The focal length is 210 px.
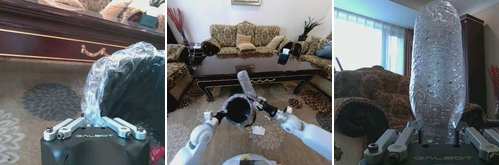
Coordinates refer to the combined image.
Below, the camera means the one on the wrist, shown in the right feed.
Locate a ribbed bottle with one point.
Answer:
(438, 70)

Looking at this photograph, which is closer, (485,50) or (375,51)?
(485,50)

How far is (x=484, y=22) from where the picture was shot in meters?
3.422

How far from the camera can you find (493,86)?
2.915 metres

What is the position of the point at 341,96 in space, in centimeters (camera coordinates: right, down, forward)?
(-59.6, 11.4, 171.7)

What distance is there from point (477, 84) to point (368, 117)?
90.23 inches

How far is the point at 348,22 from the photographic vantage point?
3.864 metres

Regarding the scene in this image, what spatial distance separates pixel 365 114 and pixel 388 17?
314.6 centimetres

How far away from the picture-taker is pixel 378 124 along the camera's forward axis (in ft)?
4.036

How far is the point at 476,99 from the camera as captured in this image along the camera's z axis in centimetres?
310.2

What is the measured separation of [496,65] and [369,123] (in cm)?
248.8

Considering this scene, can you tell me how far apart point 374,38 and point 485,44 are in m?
2.116

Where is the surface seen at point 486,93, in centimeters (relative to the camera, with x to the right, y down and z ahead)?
(108.9, 16.4, 325.1)

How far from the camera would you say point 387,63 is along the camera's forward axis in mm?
4220

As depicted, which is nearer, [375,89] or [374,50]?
[375,89]

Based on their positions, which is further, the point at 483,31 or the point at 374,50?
the point at 374,50

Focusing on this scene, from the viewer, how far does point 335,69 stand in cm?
297.7

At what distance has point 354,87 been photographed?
5.894 ft
